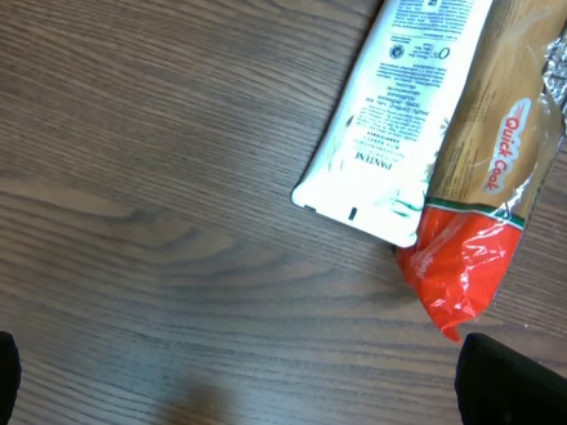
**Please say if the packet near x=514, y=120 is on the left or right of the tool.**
Right, I think.

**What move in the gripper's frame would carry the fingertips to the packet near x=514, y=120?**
It's 14.3 centimetres right, 2.1 centimetres up and 13.7 centimetres forward.

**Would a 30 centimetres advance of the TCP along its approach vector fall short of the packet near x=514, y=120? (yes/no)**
No

